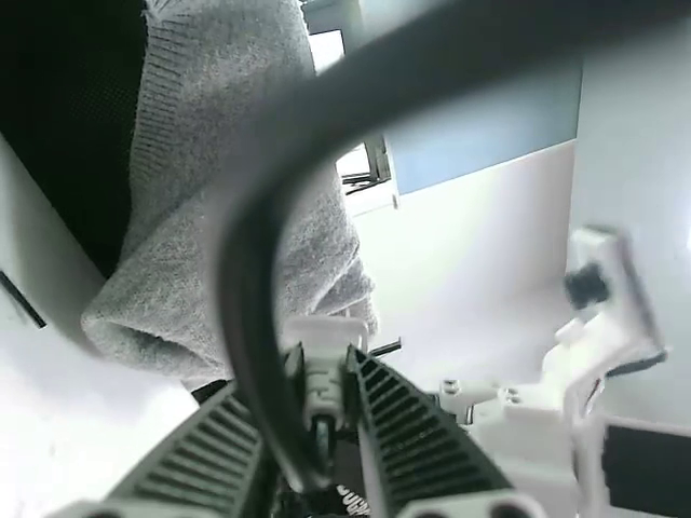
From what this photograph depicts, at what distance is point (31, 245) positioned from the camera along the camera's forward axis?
1.253 feet

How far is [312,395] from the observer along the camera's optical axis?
11.8 centimetres

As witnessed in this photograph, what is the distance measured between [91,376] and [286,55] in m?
0.286

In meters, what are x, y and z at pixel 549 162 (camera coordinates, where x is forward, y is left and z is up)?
(2.834, -1.177, 0.576)

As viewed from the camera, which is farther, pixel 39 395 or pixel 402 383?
pixel 39 395

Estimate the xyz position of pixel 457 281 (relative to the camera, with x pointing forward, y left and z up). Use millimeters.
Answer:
(3217, -736, -127)

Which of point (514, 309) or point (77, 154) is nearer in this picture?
point (77, 154)

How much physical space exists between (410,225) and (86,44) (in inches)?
102.11

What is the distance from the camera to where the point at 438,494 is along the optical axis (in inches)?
3.20

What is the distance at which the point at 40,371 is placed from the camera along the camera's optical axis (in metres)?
0.322

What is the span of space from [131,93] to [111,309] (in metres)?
0.167

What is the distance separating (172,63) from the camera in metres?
0.360

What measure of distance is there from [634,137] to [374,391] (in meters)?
2.588

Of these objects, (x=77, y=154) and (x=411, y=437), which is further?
(x=77, y=154)

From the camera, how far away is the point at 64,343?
36.2 centimetres

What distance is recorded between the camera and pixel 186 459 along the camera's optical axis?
8.7 centimetres

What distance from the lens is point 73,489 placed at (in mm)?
299

